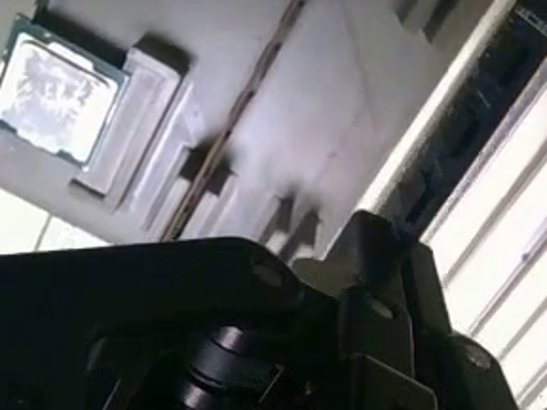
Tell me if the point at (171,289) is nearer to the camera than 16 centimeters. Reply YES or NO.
YES.
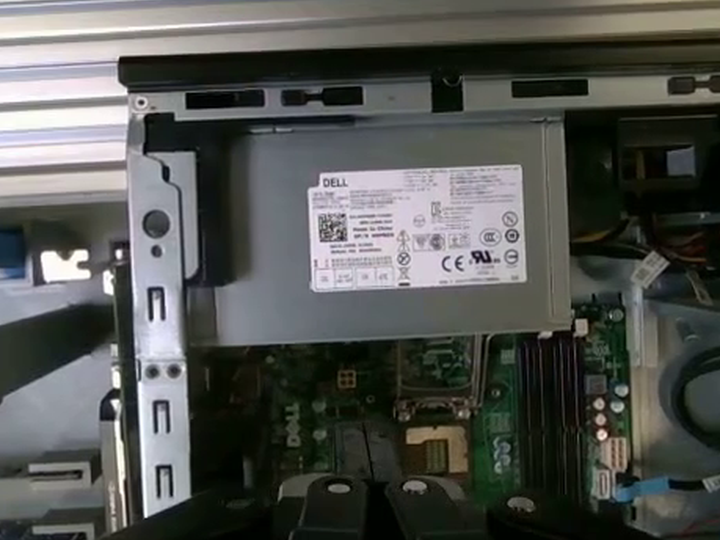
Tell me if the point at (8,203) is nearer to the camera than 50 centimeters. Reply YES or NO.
YES.
